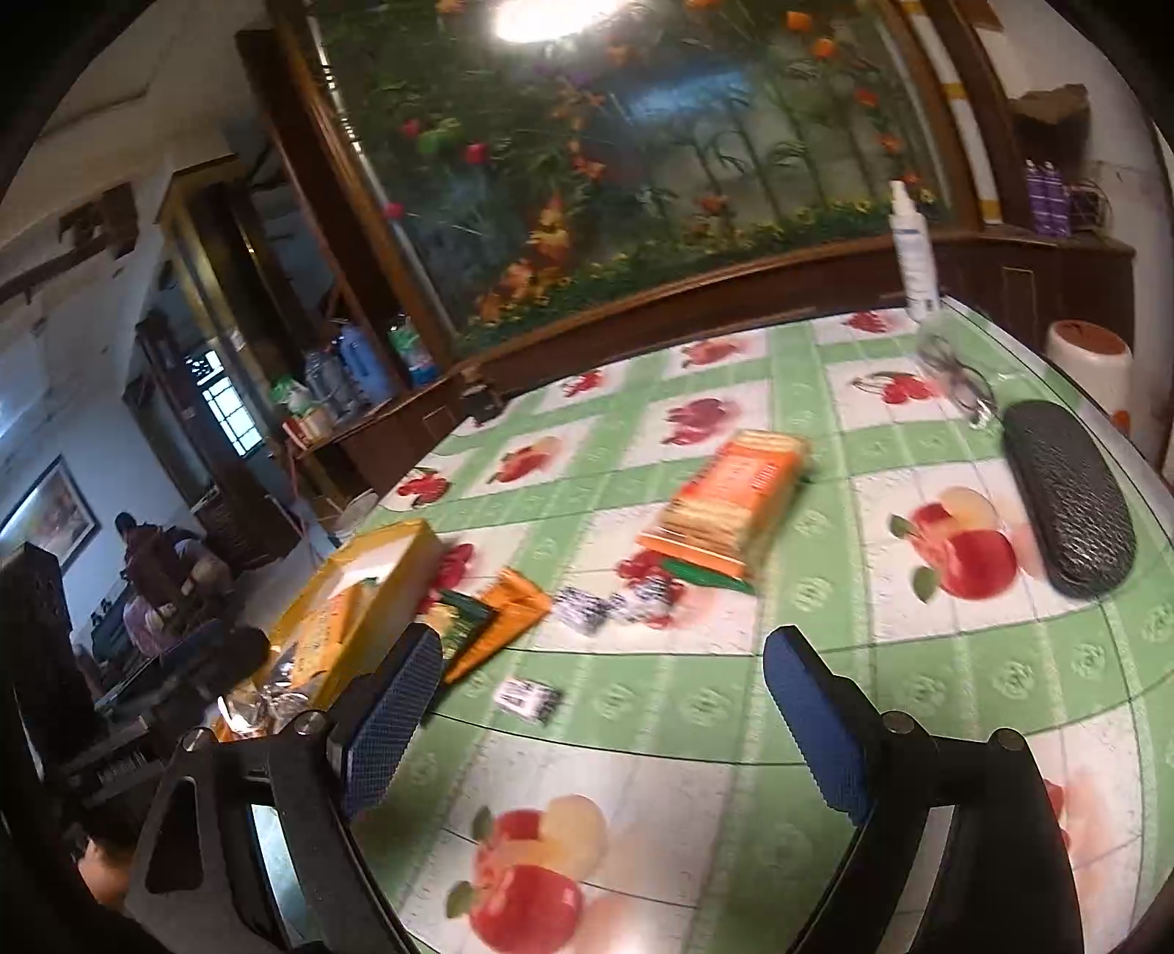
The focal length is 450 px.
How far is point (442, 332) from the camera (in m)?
1.480
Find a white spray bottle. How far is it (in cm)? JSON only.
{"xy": [910, 233], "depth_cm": 34.6}
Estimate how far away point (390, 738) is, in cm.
7.9
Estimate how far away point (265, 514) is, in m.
3.051
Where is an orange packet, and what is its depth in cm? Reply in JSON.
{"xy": [719, 525], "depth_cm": 23.7}
